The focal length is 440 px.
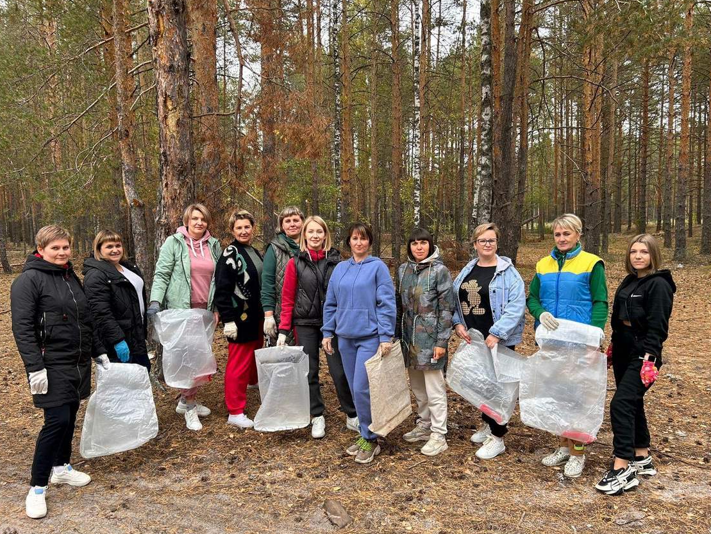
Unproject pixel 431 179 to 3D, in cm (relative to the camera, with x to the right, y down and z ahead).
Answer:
(299, -342, 1708)

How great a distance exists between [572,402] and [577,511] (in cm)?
68

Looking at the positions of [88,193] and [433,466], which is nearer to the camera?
[433,466]

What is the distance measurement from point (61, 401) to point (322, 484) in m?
1.84

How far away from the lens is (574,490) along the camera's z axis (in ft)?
9.60

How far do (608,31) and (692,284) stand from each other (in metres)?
7.48

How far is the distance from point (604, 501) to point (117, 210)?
13831mm

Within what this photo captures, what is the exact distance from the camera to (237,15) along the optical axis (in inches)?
338

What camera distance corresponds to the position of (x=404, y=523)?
8.66 ft

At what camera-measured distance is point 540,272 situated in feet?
10.8

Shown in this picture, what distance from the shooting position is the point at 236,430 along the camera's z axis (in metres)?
3.99

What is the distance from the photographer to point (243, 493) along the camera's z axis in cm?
303

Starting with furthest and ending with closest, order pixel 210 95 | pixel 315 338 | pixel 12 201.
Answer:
pixel 12 201, pixel 210 95, pixel 315 338

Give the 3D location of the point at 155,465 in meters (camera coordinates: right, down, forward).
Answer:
(-1.56, 1.55, 3.45)

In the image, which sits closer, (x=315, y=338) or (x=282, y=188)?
(x=315, y=338)

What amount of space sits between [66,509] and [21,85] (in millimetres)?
9336

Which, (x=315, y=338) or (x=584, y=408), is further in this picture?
(x=315, y=338)

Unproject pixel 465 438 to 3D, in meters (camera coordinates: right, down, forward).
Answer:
(0.95, 1.48, 3.74)

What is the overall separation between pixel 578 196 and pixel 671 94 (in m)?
11.3

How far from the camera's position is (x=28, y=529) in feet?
8.72

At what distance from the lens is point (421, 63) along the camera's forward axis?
12.4 meters

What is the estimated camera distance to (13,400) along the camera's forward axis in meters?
4.88

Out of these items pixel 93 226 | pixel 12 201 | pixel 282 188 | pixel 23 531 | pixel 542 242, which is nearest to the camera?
pixel 23 531
